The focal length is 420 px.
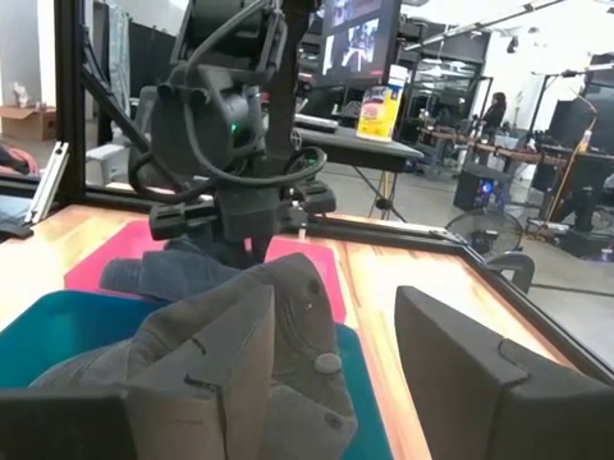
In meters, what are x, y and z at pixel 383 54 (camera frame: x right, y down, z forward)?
(0.186, -0.430, 1.012)

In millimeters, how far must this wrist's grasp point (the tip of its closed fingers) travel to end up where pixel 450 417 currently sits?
40

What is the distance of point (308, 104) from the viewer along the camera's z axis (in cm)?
141.9

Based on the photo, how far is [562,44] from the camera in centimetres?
446.9

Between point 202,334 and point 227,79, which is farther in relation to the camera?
point 227,79

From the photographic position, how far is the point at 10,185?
713mm

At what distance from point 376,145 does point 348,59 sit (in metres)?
0.285

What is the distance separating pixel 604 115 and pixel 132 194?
4744 millimetres

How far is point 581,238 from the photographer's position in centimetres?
361.4

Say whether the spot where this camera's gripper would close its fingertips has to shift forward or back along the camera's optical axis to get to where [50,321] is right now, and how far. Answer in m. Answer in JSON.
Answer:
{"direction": "forward", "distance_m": 0.221}

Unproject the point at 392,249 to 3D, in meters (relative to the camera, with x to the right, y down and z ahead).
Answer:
(0.159, 0.037, 0.776)

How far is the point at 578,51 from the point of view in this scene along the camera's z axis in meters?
4.387

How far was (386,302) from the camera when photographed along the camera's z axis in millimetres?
578

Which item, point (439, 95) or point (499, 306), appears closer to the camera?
point (499, 306)

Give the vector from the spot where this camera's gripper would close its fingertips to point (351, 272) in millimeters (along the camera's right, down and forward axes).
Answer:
(60, 48, 544)

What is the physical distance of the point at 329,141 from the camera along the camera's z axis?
1071 millimetres

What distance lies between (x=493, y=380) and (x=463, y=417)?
0.044ft

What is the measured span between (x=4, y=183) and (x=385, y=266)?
68.3cm

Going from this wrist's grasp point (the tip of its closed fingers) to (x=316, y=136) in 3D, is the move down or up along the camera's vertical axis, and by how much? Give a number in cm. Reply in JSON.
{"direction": "up", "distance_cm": 26.7}

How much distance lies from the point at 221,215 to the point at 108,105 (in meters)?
0.447

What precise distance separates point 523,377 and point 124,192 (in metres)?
0.823

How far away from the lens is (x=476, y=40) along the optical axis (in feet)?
15.553

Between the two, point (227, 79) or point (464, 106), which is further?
point (464, 106)

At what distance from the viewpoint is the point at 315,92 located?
1407 mm

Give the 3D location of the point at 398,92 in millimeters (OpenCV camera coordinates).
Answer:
(246, -370, 1115)

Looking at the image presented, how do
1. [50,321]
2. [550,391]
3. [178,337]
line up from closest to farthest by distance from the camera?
[550,391]
[178,337]
[50,321]

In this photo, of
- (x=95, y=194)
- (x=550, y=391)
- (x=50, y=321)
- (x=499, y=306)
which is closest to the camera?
(x=550, y=391)
